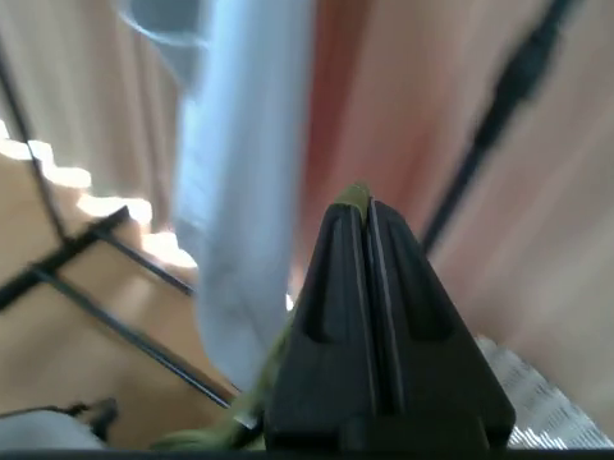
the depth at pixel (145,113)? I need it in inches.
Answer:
32.3 inches
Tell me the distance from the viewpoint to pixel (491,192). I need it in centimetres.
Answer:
60.5 centimetres
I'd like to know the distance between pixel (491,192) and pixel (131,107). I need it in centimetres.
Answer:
67.8 centimetres
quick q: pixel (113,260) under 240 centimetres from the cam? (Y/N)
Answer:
Y
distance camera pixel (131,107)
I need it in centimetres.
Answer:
82.3 centimetres
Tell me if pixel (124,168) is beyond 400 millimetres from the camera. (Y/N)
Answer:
Y
